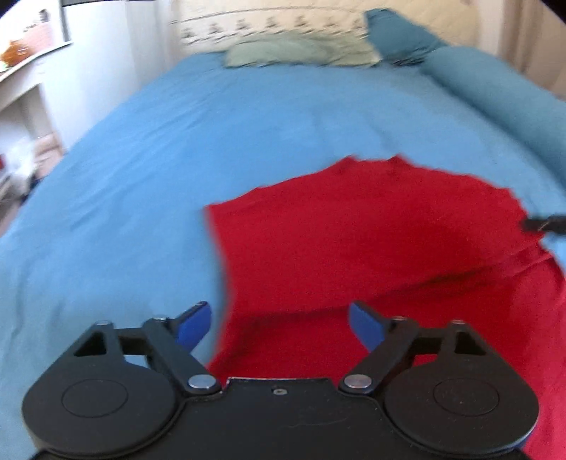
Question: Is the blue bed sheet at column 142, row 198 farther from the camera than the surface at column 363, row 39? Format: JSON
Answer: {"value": false}

